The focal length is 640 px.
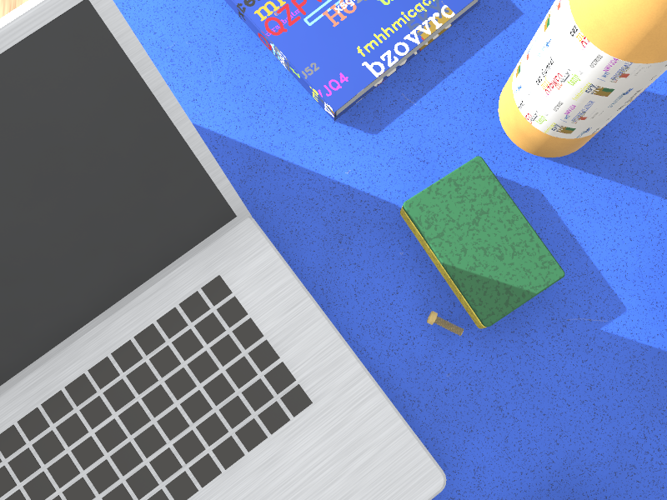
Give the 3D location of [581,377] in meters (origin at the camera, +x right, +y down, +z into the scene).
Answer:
(0.176, 0.091, 0.456)

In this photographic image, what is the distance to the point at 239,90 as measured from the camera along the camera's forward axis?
0.497 metres

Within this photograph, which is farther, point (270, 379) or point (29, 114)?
point (270, 379)

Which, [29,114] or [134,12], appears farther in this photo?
[134,12]

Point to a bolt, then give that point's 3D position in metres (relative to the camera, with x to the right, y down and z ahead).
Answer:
(443, 323), at (0.078, 0.052, 0.456)

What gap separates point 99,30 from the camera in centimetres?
30.0

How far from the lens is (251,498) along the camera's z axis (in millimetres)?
429

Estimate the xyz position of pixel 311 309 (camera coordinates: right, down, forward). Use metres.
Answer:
(-0.016, 0.042, 0.453)

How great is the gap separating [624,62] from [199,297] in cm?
30.3

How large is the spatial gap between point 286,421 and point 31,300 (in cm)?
18.1

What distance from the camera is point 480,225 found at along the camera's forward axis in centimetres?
45.1

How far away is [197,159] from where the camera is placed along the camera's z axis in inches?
15.54

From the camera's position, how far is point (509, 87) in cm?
46.2

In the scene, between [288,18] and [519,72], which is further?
[288,18]

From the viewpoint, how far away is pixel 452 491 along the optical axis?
1.447ft

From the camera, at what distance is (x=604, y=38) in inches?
13.07

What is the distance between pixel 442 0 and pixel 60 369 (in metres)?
0.389

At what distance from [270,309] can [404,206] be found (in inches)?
4.70

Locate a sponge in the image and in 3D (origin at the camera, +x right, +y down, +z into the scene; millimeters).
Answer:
(481, 242), at (103, -5, 449)
